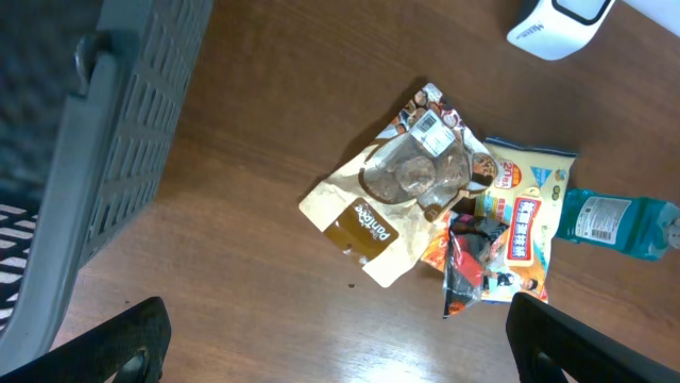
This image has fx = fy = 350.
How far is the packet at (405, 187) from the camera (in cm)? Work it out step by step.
Real size: about 22.3 cm
Edges: (341, 248), (469, 128)
Apparent size = sqrt((469 - 341)^2 + (248 - 128)^2) = 175 px
Depth = focal length * real size / apparent size = 350 * 22.3 / 175 = 44.6 cm
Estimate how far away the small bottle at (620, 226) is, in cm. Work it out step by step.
Real size: about 6.7 cm
Edges: (615, 249), (628, 198)
Apparent size = sqrt((628 - 615)^2 + (249 - 198)^2) = 53 px
Depth = focal length * real size / apparent size = 350 * 6.7 / 53 = 44.2 cm
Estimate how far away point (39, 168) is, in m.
0.335
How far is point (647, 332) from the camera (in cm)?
56.9
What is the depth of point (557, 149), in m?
0.480
